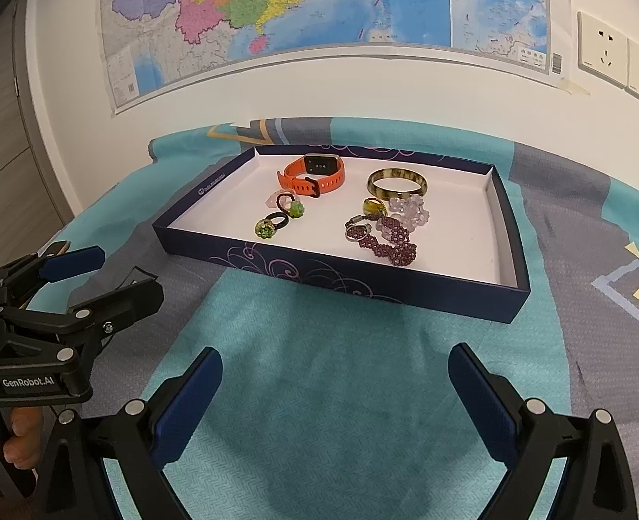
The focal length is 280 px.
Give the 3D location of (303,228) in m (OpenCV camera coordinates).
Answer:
(-0.013, -0.027, 0.240)

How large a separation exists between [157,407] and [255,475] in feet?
0.237

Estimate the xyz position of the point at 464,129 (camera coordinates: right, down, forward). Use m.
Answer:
(0.191, -0.178, 0.310)

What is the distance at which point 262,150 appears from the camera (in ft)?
1.138

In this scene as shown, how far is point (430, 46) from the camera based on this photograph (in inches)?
10.12

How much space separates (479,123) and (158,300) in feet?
1.290

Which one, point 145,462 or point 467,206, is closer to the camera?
point 145,462

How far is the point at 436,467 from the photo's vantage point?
94mm

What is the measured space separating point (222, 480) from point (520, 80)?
0.470 metres

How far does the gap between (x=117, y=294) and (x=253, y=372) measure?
85mm

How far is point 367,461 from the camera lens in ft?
0.340

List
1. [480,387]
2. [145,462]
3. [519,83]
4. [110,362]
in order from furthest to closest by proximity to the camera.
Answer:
[519,83], [110,362], [480,387], [145,462]

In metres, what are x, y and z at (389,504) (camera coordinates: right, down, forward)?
(0.029, 0.108, 0.085)

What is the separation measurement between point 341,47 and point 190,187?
28.2 cm

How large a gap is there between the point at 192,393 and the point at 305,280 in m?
0.119

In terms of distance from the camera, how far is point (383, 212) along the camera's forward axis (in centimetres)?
23.1

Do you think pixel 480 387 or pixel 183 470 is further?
pixel 183 470

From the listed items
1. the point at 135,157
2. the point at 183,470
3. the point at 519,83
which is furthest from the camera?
the point at 135,157

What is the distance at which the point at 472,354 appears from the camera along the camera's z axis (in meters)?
0.089

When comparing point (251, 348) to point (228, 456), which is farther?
point (251, 348)

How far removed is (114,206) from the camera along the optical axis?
0.359 meters

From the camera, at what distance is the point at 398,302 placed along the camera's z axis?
0.171m

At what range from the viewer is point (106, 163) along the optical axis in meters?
0.695
